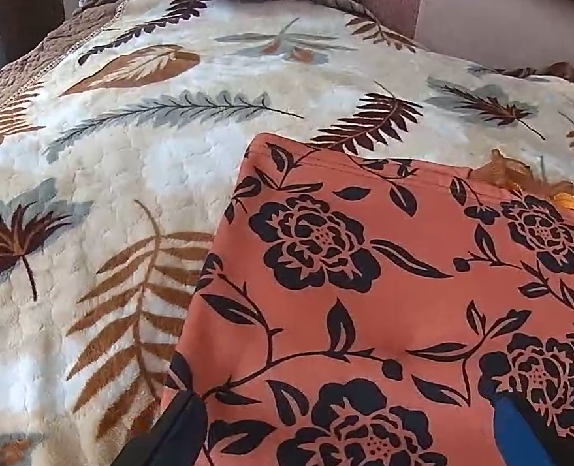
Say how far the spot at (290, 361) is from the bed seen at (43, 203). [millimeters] Around 235mm, point to point.
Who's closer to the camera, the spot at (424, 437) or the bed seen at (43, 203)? It's the spot at (424, 437).
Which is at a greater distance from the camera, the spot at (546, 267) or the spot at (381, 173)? The spot at (381, 173) lies farther out.
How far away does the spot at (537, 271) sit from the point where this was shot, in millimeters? It's roughly 227mm from the lens.
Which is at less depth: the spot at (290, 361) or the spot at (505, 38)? It looks like the spot at (290, 361) is nearer.
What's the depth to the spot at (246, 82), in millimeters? The camera is 404mm from the spot at (246, 82).
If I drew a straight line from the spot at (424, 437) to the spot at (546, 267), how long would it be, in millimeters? About 154mm.
